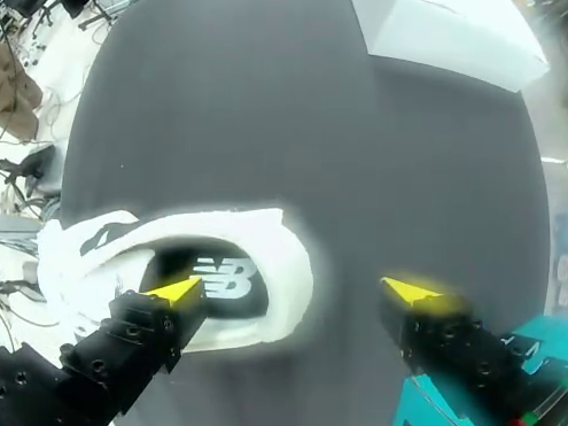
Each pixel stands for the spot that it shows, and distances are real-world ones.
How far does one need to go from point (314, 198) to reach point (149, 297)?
16.1 centimetres

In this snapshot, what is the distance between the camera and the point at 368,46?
21.6cm

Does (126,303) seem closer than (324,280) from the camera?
Yes

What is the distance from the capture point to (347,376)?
0.199 metres

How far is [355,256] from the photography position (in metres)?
0.207

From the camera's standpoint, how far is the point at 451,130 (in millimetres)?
216

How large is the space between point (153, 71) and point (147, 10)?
6.11 inches

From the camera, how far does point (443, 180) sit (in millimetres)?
212

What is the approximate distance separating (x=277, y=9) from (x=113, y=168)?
273 millimetres

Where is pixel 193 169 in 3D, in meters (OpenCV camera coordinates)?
(-0.085, -0.039, 0.212)

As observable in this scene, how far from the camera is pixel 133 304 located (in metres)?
0.069

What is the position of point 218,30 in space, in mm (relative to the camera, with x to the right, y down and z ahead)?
(-83, -217, 224)

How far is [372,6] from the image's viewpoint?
18.5 cm

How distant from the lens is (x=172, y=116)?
21.6 cm

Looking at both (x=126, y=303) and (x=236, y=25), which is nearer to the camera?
(x=126, y=303)

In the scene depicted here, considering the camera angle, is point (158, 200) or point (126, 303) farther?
point (158, 200)

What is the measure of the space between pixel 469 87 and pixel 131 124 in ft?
1.389
